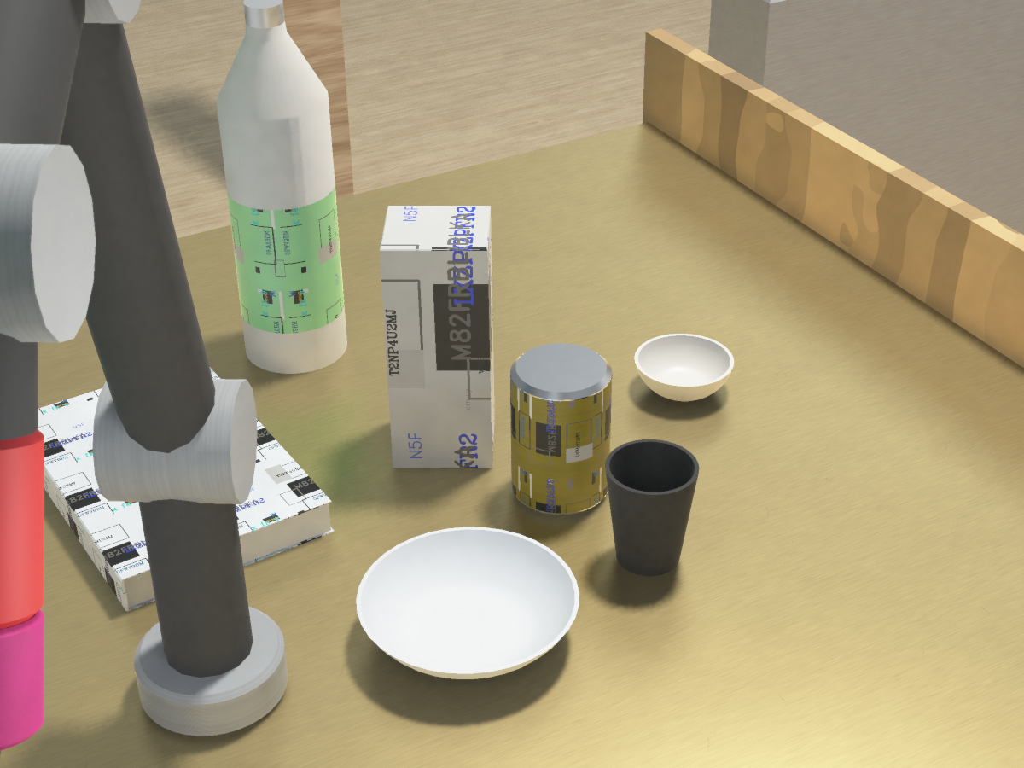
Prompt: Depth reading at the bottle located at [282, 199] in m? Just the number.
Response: 1.287

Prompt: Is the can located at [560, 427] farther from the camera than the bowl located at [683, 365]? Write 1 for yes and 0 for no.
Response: 0

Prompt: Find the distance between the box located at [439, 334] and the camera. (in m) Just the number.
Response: 1.194

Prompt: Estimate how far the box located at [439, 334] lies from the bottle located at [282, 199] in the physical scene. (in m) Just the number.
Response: 0.194

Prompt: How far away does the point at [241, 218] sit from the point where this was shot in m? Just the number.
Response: 1.309

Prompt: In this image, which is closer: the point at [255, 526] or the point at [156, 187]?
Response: point at [156, 187]

